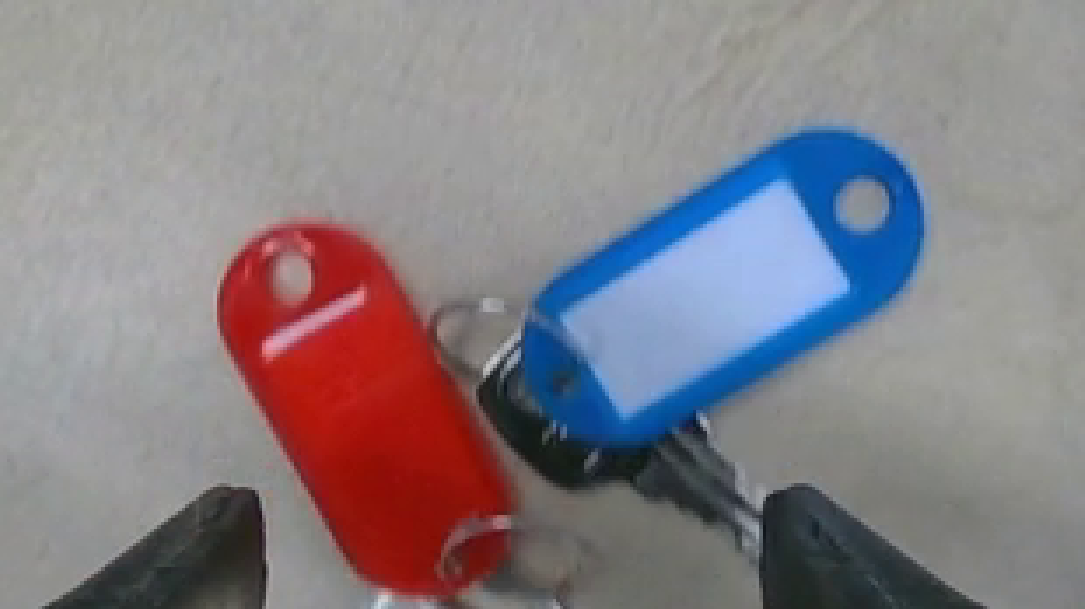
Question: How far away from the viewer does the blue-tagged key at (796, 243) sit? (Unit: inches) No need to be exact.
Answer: 6 in.

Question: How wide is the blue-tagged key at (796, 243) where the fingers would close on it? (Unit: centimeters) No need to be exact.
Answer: 2 cm.

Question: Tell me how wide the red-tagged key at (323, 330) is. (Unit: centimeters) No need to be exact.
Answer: 2 cm.

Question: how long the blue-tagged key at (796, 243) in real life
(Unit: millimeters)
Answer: 49 mm.

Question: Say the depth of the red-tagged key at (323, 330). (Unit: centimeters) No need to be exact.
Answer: 16 cm.

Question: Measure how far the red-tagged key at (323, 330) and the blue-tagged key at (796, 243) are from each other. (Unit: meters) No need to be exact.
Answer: 0.06 m.

